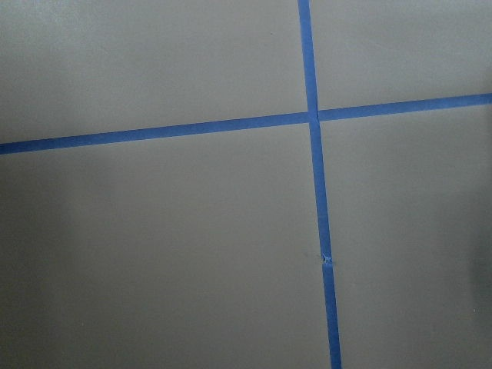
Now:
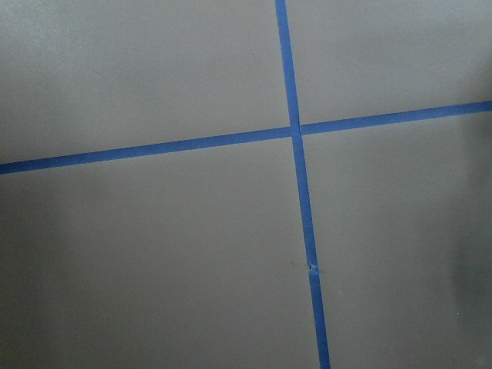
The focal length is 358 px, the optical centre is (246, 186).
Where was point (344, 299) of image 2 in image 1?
[357, 293]
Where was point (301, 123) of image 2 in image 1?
[320, 108]
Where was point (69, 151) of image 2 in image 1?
[74, 132]
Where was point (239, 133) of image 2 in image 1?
[254, 117]
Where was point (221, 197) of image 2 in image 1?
[233, 184]
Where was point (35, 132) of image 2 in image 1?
[39, 111]
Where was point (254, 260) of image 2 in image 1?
[266, 250]
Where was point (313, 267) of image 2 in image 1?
[326, 259]
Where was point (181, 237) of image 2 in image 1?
[191, 224]
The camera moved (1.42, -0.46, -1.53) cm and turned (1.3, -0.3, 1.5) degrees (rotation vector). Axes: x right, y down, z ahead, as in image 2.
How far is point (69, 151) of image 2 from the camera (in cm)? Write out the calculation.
Same point in image 1: (74, 132)
Lens distortion: small
With the camera's turn undone = (74, 132) rotated by (-1.3, 0.3, -1.5) degrees = (76, 145)
Parallax in x = 76 − 69 = 7 px, too small to triangulate
Estimated depth ≈ 35.2 cm
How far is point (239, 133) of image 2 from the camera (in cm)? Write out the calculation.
Same point in image 1: (254, 117)
Lens distortion: small
With the camera's turn undone = (254, 117) rotated by (-1.3, 0.3, -1.5) degrees = (254, 125)
Parallax in x = 254 − 239 = 15 px
Pixels from centre = 254 − 246 = 8 px
Depth = (focal length × move right − pixels from centre × move ahead) ÷ parallax = (358 × 1.42 − 8 × (-1.53)) ÷ 15 = (508.36 − (-12.24)) ÷ 15 = 520.6 ÷ 15 = 34.7 cm
